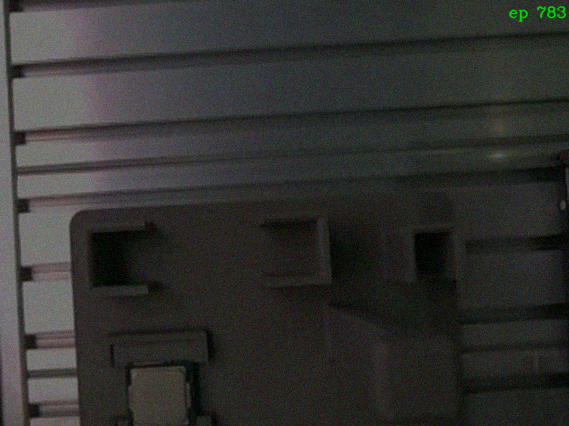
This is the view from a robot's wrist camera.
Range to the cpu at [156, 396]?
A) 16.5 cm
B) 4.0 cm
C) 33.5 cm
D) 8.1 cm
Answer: C) 33.5 cm
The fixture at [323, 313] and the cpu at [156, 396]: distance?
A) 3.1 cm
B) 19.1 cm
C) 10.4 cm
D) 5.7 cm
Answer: C) 10.4 cm
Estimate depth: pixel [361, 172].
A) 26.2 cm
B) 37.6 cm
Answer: B) 37.6 cm
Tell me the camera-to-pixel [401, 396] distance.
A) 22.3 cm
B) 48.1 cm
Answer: A) 22.3 cm
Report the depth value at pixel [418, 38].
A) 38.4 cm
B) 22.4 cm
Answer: A) 38.4 cm
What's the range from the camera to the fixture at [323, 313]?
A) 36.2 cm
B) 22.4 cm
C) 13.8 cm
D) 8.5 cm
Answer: A) 36.2 cm
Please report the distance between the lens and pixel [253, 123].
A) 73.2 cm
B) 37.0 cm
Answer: B) 37.0 cm
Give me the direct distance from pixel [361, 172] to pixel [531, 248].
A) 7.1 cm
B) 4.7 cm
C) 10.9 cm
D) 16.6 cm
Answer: C) 10.9 cm
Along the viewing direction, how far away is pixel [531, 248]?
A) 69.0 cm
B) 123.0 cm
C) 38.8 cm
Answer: C) 38.8 cm
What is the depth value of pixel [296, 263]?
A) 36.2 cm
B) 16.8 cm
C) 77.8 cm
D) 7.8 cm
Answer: A) 36.2 cm
